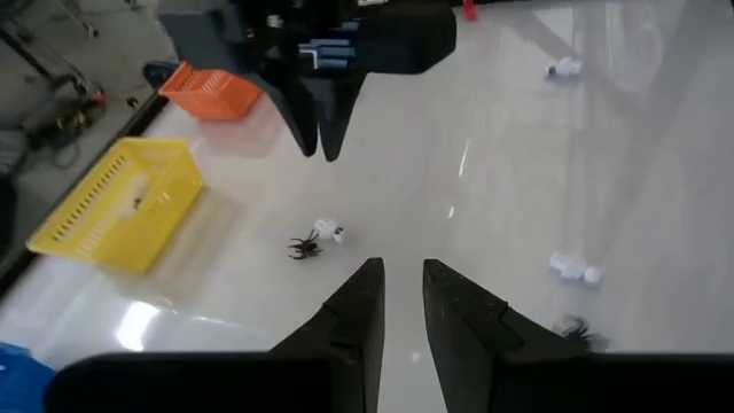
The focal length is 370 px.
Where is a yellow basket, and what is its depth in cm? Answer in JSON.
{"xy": [133, 227], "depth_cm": 35.5}
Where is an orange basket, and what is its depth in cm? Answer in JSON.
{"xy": [218, 96], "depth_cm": 45.7}
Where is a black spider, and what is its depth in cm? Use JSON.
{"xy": [585, 336], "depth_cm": 24.2}
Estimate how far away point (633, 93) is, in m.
0.349
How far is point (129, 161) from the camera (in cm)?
44.9
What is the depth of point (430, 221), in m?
0.325
